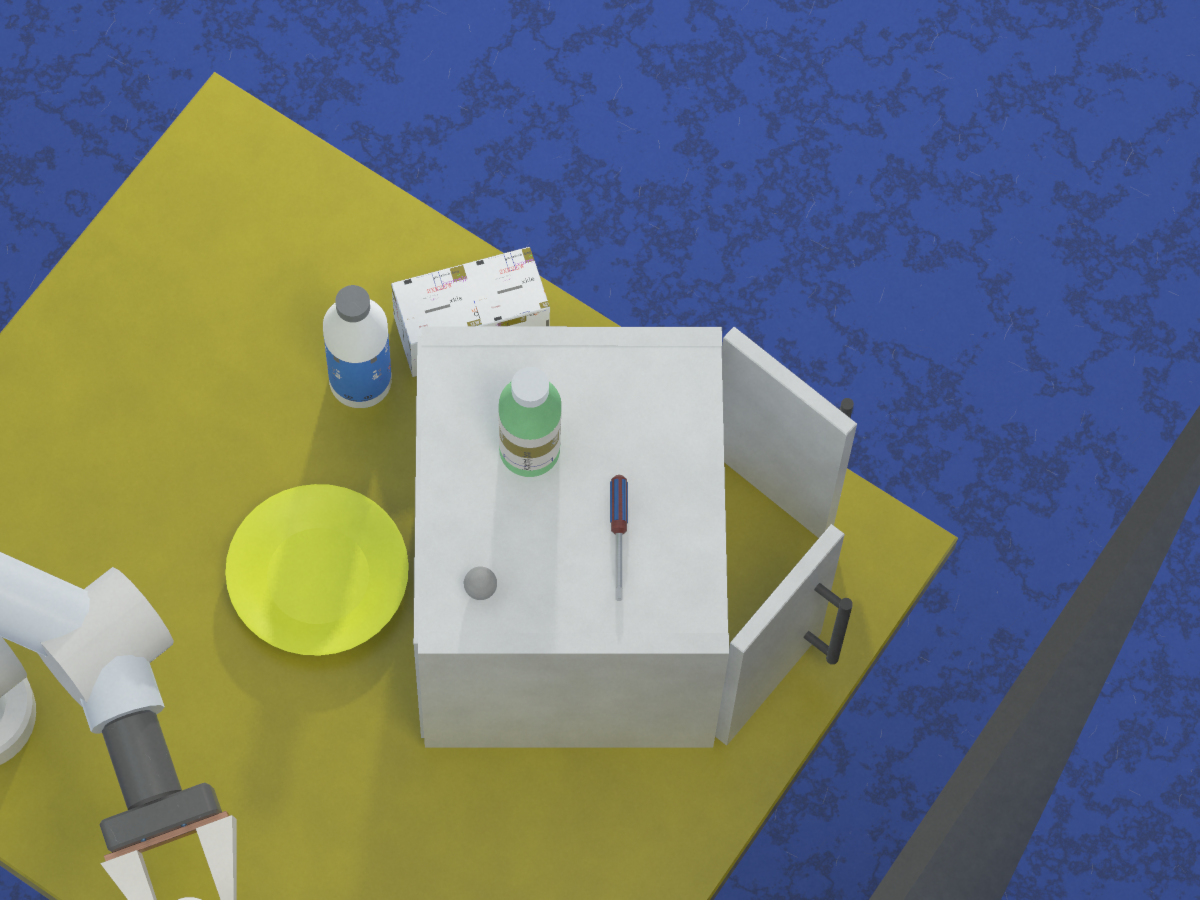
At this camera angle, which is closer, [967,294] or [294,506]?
[294,506]

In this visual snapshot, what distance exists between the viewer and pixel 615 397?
2995mm

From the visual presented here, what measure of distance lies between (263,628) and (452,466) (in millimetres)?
296

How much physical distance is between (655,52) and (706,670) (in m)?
1.627

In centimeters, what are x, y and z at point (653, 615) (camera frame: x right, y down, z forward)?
(4.4, 13.5, 292.2)

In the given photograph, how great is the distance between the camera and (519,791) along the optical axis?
3.125m

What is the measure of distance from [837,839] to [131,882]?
4.517 ft

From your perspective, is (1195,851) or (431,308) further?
(1195,851)

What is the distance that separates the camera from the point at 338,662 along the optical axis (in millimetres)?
3166

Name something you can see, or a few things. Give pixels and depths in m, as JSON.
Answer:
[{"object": "bottle", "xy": [357, 349], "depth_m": 3.144}, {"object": "screwdriver", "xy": [619, 524], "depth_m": 2.936}]

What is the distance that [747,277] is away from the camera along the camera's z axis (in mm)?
4316

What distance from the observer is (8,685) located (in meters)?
3.023

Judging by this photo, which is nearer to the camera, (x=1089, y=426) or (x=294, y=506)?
(x=294, y=506)

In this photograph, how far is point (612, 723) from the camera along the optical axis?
10.102ft

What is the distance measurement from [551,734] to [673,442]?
11.87 inches

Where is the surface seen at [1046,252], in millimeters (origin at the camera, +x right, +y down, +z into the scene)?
(542, -240, 4338)

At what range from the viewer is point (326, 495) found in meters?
3.207

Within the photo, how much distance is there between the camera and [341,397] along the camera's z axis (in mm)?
3249
